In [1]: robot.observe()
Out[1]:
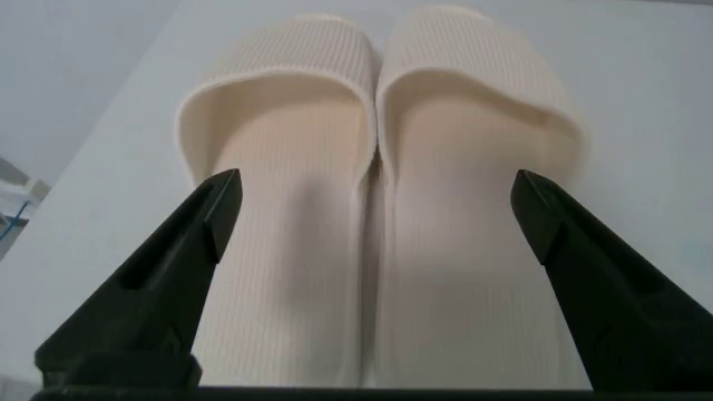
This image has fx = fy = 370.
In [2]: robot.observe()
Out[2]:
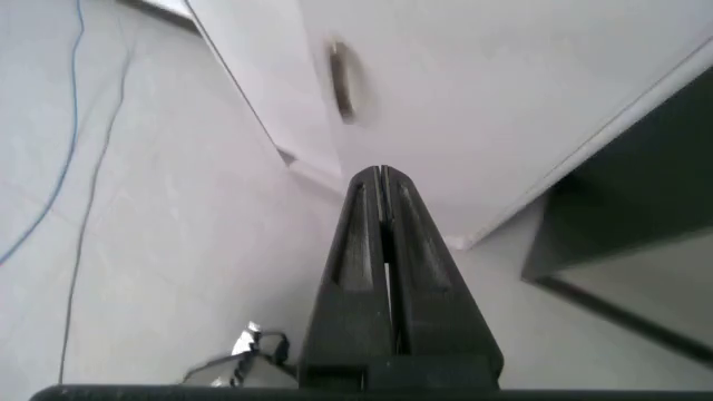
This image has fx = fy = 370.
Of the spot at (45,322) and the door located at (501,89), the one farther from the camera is the spot at (45,322).
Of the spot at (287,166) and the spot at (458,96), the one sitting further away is the spot at (287,166).
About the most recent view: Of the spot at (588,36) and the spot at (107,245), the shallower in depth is the spot at (588,36).
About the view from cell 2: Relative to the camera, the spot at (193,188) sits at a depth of 109.0cm.
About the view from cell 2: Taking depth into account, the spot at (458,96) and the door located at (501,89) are 5.0cm apart.
